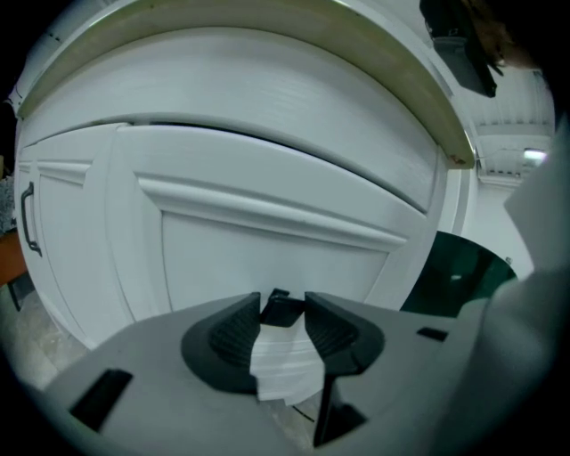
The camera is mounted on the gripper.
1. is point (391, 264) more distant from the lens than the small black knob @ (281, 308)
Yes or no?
Yes
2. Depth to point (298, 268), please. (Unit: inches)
I'd estimate 4.1 inches.
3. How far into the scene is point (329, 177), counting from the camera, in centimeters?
Roughly 8.4 centimeters.
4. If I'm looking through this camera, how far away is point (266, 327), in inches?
Roughly 4.4 inches.
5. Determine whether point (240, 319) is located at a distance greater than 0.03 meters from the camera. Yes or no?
Yes
